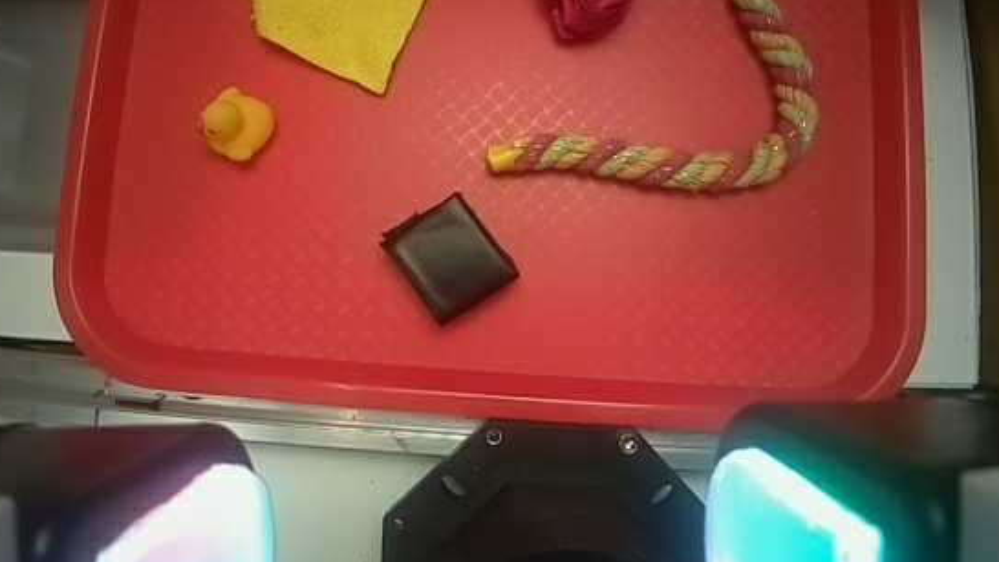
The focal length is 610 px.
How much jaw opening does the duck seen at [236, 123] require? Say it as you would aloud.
three centimetres
